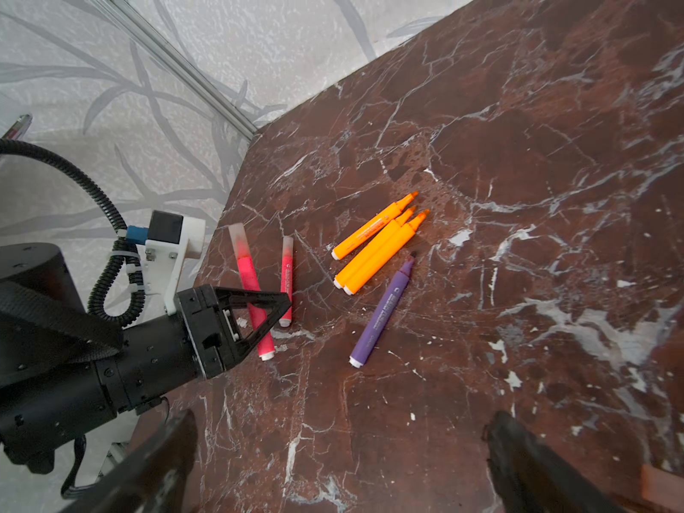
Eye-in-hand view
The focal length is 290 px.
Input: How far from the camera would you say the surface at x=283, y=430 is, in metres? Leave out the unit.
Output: 0.314
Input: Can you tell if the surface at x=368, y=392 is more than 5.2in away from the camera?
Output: Yes.
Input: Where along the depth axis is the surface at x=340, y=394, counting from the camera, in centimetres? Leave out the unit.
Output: 29.0
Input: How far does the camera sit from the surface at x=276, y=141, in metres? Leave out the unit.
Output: 0.648
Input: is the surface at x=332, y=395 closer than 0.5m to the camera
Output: Yes.
